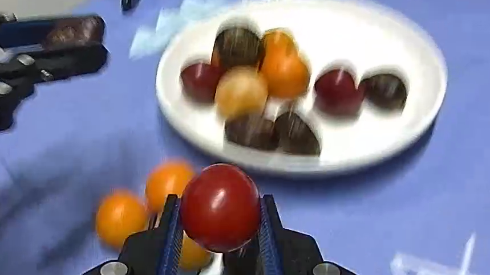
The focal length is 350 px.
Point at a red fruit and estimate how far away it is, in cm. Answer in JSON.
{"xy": [220, 202], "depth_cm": 10.8}
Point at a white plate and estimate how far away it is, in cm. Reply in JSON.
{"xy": [356, 33], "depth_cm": 35.3}
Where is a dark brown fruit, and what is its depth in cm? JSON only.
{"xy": [252, 131], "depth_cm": 24.3}
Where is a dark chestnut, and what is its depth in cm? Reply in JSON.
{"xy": [385, 90], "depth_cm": 25.8}
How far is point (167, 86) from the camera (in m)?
0.298
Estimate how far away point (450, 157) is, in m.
0.227
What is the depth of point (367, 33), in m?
0.347
